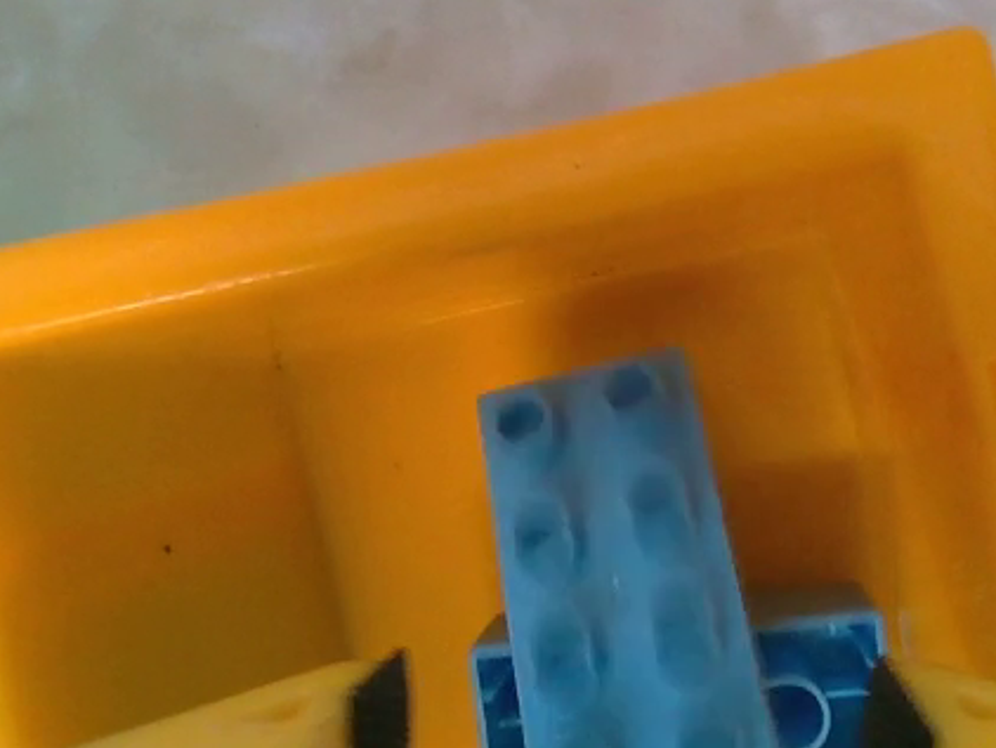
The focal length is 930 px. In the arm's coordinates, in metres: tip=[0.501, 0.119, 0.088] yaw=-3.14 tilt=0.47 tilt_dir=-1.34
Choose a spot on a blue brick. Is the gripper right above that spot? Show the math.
Blue brick: pixel (624, 584)
Where the gripper would land: (657, 630)
Offset right in the image ≈ -0.004 m
Offset up in the image ≈ 0.006 m
Image right, in the arm's axes = (cos(yaw), sin(yaw)) = (cos(-3.14), sin(-3.14)) = (-1.000, -0.002)
Image up, in the arm's axes = (-sin(yaw), cos(yaw)) = (0.002, -1.000)
Move = offset right × image right + offset up × image up = -0.004 × (-1.000, -0.002) + 0.006 × (0.002, -1.000) = (0.004, -0.006) m
Goal = tip + move = (0.501, 0.119) + (0.004, -0.006) = (0.505, 0.113) m
Length of the move = √(0.004² + (-0.006)²) = 0.007 m
Lined up (within 0.02 m)? 0.007 < 0.02, so yes
